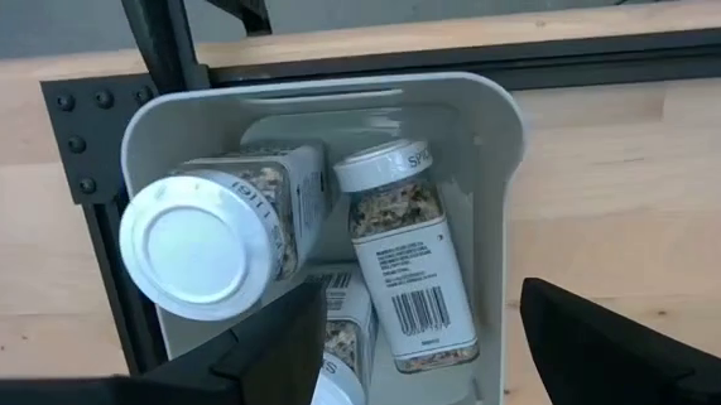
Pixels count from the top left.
Input: Would a 30 mm gap between the fingers be wide enough for the lid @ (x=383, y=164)?
Output: yep
Input: I need the white-lidded spice jar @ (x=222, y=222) at the lid. Do I move it left or right in the picture?
Output: right
Input: Tell me whether the lid has to head closer to the camera or farther from the camera to reach the white-lidded spice jar.
Output: closer
